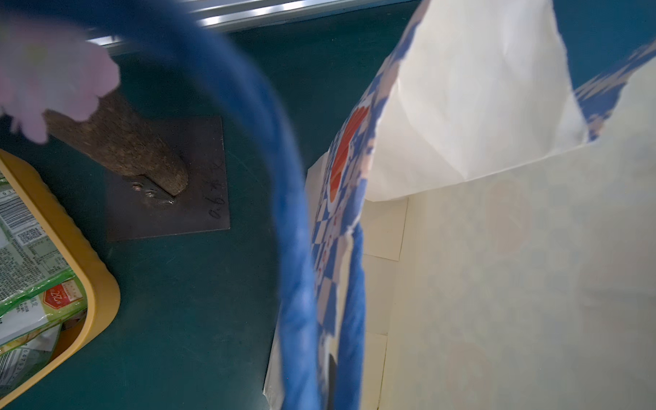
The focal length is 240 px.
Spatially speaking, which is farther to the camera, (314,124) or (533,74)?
(314,124)

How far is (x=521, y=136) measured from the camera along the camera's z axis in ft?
0.276

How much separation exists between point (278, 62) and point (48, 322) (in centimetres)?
37.8

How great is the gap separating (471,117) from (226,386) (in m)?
0.349

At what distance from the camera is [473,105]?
0.271 ft

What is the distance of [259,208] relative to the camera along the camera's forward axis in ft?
1.036

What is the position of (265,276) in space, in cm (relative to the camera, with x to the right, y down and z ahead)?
(-8.1, 8.7, 30.6)

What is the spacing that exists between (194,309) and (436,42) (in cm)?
33.1

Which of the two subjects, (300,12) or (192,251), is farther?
(300,12)

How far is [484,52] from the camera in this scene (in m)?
0.074

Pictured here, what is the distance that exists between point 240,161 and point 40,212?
195 millimetres

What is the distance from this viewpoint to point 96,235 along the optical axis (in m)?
0.276

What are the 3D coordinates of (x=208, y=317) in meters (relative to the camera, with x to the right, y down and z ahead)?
(-0.146, 0.130, 0.287)

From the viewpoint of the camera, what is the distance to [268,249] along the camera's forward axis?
312mm

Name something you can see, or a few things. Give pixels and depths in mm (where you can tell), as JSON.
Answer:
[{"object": "condiment packets", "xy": [9, 256]}, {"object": "metal base plate", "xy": [201, 173], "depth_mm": 306}, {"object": "yellow tray", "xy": [100, 282], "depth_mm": 232}]

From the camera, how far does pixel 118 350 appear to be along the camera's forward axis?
0.265 m

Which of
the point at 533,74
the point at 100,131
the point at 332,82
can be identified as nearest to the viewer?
the point at 533,74

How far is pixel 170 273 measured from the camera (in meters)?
0.286
